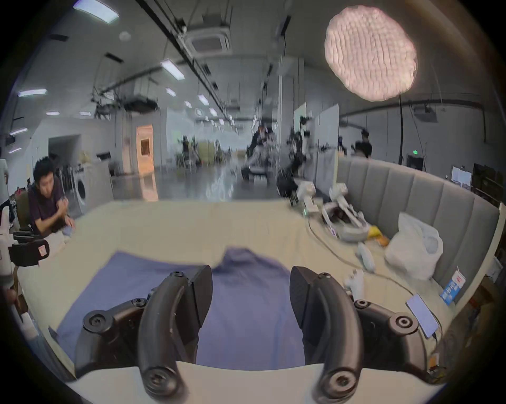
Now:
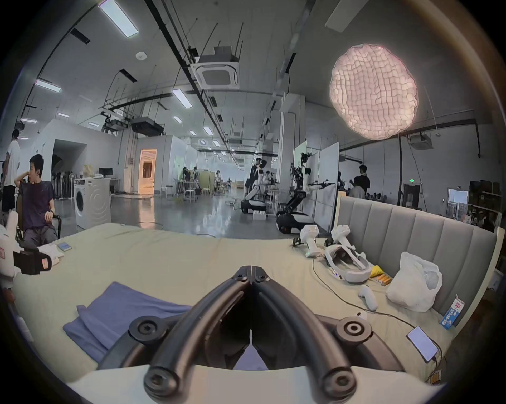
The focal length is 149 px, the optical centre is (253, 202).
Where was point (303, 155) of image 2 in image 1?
[302, 118]
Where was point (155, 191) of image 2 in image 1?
[155, 168]
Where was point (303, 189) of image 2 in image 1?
[302, 152]
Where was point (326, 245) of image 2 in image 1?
[323, 203]
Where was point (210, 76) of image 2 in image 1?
[200, 44]
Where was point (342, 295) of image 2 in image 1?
[339, 253]
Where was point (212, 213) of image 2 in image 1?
[215, 183]
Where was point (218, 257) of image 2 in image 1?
[215, 218]
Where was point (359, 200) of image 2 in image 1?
[356, 159]
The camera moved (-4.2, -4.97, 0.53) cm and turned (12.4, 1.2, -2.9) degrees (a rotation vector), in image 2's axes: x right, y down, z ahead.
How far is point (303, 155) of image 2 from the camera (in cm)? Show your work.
Same point in image 1: (302, 118)
Lens distortion: too large to triangulate
Depth ~ 264.7 cm
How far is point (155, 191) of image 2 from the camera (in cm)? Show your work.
Same point in image 1: (155, 168)
Lens distortion: too large to triangulate
Depth ~ 606.0 cm
